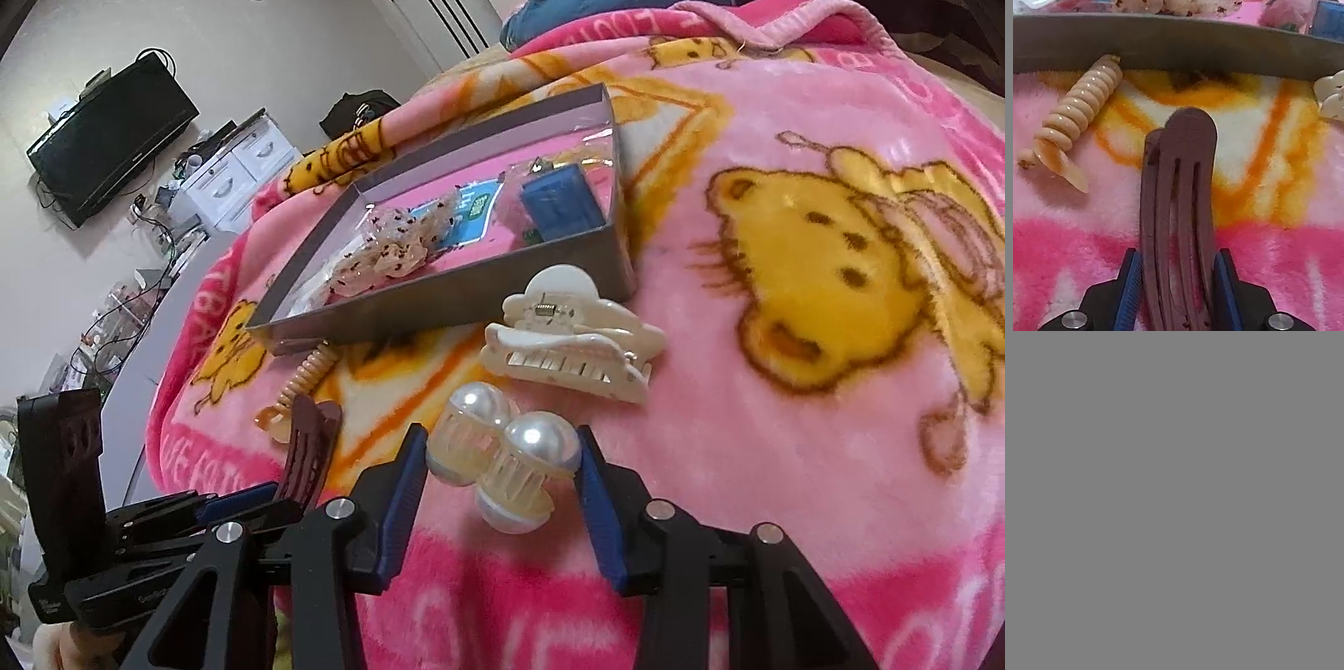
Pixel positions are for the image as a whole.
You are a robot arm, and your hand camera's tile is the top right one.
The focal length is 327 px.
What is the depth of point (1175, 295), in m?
0.114
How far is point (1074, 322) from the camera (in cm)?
7.6
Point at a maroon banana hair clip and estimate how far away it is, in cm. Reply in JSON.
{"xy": [1179, 226], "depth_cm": 12.4}
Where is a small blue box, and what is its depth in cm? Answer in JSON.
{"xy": [1333, 21], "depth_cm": 20.6}
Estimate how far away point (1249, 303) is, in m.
0.087
